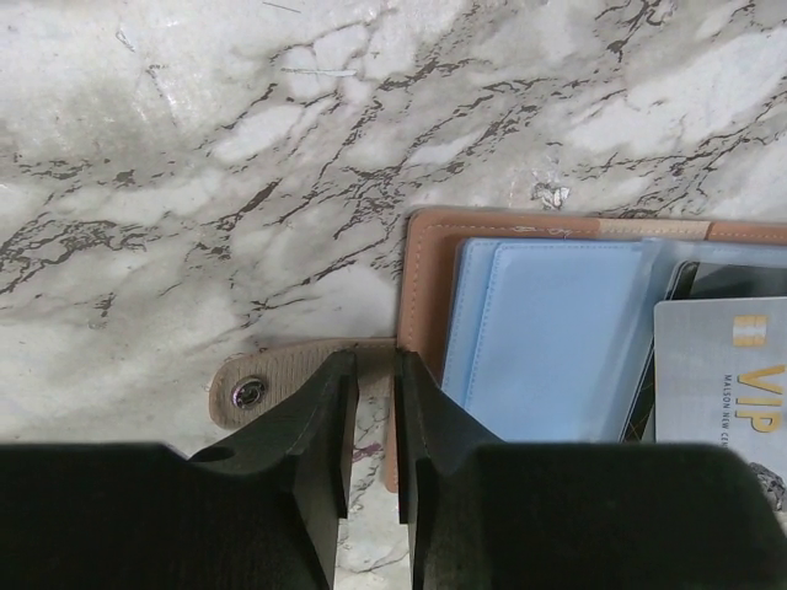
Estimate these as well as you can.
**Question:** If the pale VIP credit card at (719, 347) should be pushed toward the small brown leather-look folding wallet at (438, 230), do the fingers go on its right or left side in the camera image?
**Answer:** right

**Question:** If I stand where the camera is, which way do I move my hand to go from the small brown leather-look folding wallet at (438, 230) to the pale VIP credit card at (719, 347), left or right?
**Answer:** right

